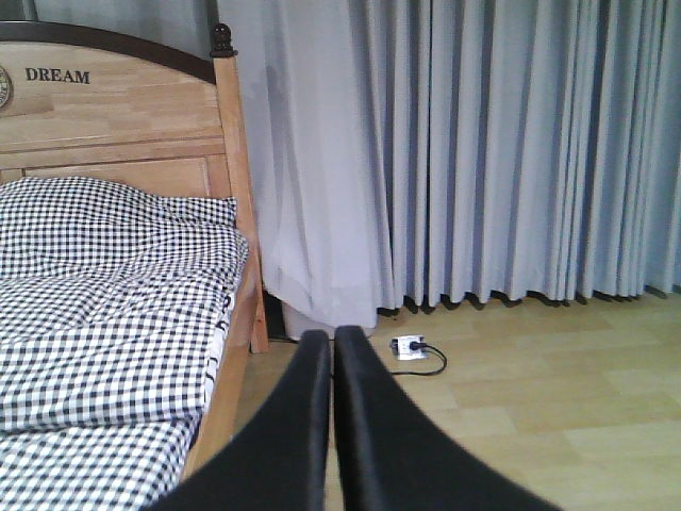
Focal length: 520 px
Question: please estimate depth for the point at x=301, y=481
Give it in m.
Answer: 0.064 m

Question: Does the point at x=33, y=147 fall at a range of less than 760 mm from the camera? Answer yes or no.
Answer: No

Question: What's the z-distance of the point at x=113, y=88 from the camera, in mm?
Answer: 1626 mm

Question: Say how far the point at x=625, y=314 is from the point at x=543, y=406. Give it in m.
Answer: 0.730 m

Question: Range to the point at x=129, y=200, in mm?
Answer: 1625 mm

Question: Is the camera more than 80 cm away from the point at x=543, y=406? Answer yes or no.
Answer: Yes

